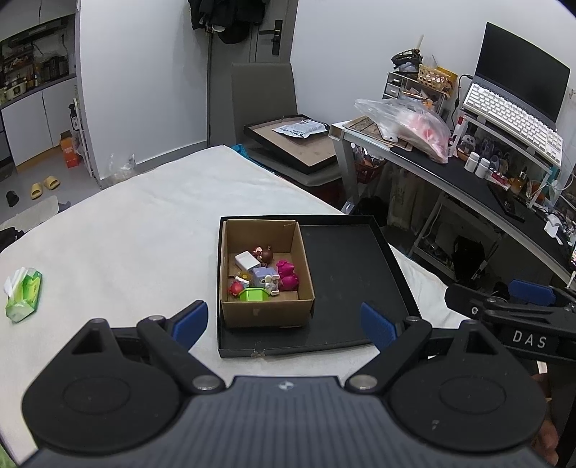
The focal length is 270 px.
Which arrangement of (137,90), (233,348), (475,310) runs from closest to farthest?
(475,310), (233,348), (137,90)

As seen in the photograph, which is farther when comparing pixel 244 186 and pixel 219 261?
pixel 244 186

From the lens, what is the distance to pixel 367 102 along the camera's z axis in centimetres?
59.1

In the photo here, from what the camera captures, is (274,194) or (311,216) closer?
(311,216)

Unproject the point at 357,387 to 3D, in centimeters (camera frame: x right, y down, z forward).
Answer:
(1.7, 3.6, 5.6)

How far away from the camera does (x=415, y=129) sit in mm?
581

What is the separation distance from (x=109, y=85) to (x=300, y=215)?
1454mm

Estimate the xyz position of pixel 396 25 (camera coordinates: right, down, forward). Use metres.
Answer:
(0.429, -0.819, 0.709)

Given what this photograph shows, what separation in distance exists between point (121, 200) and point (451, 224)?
4.002 feet

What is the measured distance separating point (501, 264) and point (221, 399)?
3.667ft

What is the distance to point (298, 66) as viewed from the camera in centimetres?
112.6

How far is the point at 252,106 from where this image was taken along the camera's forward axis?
1051mm

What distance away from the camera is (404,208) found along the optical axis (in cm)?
91.8

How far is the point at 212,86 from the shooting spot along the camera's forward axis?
64.36 inches

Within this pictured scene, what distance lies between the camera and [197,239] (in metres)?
0.614

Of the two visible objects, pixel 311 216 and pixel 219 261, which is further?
pixel 311 216

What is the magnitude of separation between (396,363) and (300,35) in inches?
55.11

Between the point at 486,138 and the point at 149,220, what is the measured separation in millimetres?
1051

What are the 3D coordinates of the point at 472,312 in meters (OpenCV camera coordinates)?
(0.117, 0.045, 0.133)

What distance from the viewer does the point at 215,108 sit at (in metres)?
1.717

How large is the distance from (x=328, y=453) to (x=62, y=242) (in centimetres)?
79.5

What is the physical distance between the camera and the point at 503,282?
2.588 ft

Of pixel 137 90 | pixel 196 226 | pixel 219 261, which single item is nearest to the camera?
pixel 219 261
